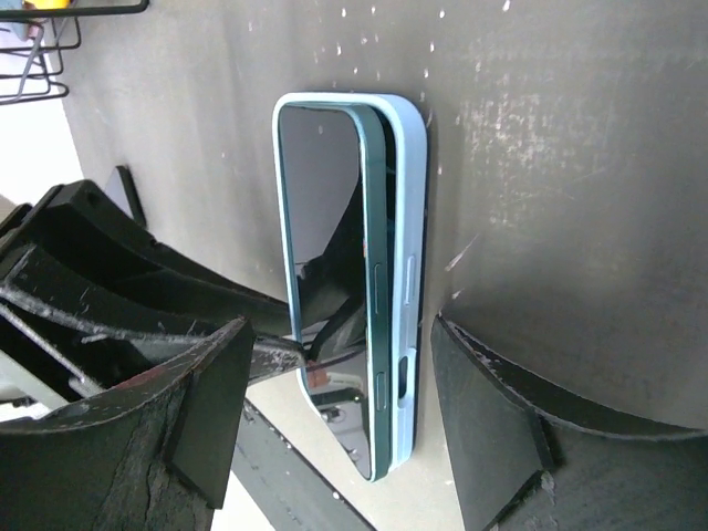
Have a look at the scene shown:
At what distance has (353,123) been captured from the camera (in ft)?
0.421

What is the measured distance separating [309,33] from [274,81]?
0.107 feet

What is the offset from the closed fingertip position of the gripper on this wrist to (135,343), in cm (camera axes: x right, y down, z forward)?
(-8.2, 0.9, 2.0)

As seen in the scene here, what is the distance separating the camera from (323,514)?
278 mm

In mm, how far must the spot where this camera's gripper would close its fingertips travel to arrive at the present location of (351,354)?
21

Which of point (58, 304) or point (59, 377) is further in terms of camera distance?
point (59, 377)

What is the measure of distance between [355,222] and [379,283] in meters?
0.022

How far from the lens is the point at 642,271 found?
9.6cm

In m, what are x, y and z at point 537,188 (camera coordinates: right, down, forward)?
(0.047, -0.021, 0.110)

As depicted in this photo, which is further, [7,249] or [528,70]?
[7,249]

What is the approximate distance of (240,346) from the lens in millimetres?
131

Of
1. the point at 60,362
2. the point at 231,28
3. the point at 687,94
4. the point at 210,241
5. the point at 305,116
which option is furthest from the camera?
the point at 210,241

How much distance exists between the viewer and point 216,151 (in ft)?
0.843

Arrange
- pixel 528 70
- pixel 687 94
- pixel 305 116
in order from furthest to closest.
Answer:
1. pixel 305 116
2. pixel 528 70
3. pixel 687 94

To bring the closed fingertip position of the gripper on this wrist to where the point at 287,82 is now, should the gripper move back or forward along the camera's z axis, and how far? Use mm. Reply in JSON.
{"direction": "forward", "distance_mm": 32}

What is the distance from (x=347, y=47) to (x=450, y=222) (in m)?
0.071

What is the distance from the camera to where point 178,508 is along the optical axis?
0.277ft

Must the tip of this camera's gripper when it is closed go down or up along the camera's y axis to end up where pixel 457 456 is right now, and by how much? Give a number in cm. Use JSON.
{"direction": "down", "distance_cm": 3.0}

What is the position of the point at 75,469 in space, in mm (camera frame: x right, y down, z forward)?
(-34, 25, 53)

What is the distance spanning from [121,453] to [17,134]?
779mm

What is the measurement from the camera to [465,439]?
0.109 meters

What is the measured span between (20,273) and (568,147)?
17.0 cm

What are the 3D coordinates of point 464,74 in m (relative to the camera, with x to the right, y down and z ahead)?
(0.030, -0.053, 0.116)

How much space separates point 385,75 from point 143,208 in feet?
1.202

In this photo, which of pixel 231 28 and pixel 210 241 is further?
pixel 210 241

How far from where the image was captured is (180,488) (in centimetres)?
8.6

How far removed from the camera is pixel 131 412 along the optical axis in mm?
72
